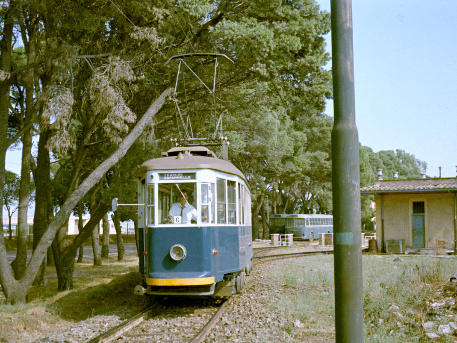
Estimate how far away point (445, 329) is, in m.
6.61
